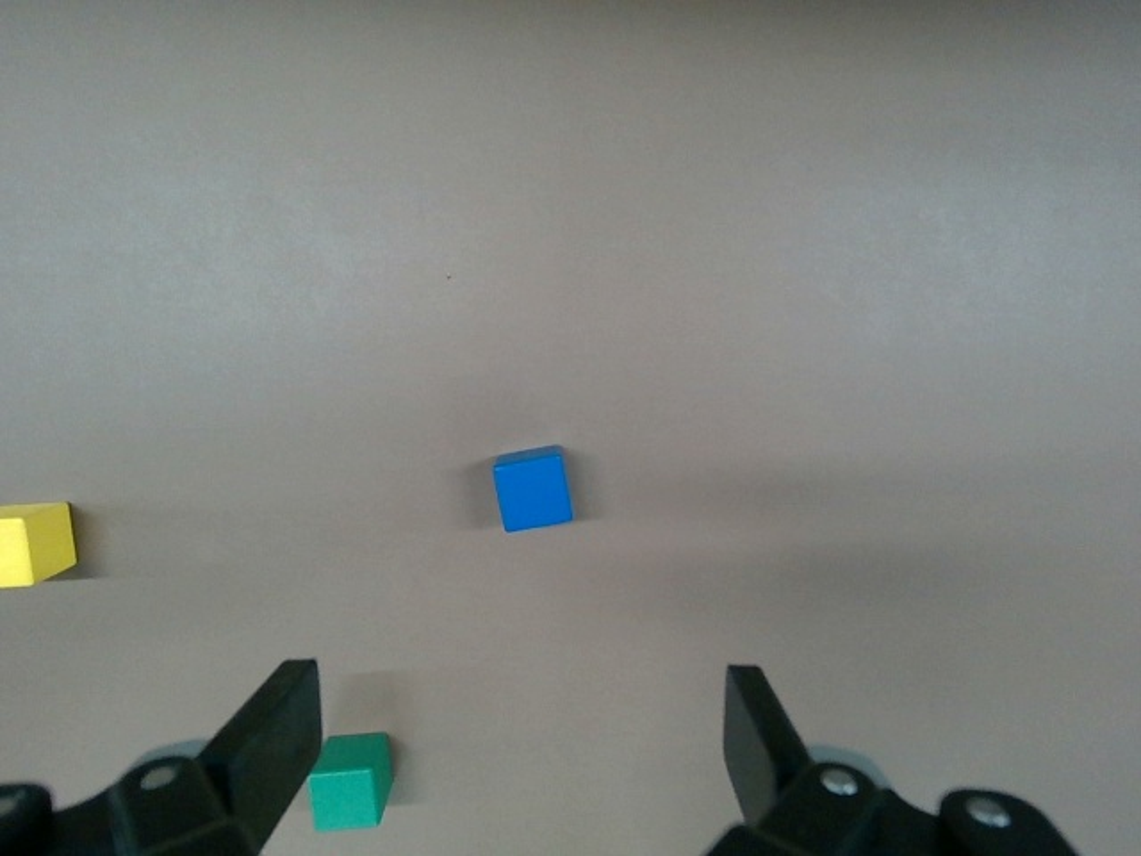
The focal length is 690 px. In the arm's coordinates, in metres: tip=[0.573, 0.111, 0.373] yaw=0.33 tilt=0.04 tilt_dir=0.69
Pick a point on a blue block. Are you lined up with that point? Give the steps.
Blue block: pixel (532, 489)
Spot straight below the gripper: (537, 468)
Offset right in the picture ≈ -0.004 m
Offset up in the picture ≈ -0.015 m
Picture right, in the arm's axes = (cos(yaw), sin(yaw)) = (cos(0.33), sin(0.33)) = (0.946, 0.324)
Picture up, in the arm's axes = (-sin(yaw), cos(yaw)) = (-0.324, 0.946)
Move = offset right × picture right + offset up × picture up = -0.004 × (0.946, 0.324) + (-0.015) × (-0.324, 0.946) = (0.001, -0.015) m
Target = tip + move = (0.573, 0.111) + (0.001, -0.015) = (0.574, 0.096) m
Distance to move = √(0.001² + (-0.015)²) = 0.015 m
Lined up (within 0.02 m)? 0.015 < 0.02, so yes
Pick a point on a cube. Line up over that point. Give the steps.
Cube: pixel (350, 780)
Spot straight below the gripper: (537, 468)
Offset right in the picture ≈ -0.147 m
Offset up in the picture ≈ -0.236 m
Picture right, in the arm's axes = (cos(yaw), sin(yaw)) = (cos(0.33), sin(0.33)) = (0.946, 0.324)
Picture up, in the arm's axes = (-sin(yaw), cos(yaw)) = (-0.324, 0.946)
Move = offset right × picture right + offset up × picture up = -0.147 × (0.946, 0.324) + (-0.236) × (-0.324, 0.946) = (-0.063, -0.271) m
Target = tip + move = (0.573, 0.111) + (-0.063, -0.271) = (0.510, -0.160) m
Distance to move = √((-0.063)² + (-0.271)²) = 0.278 m
Lined up already (within 0.02 m)? 0.278 ≥ 0.02, so no
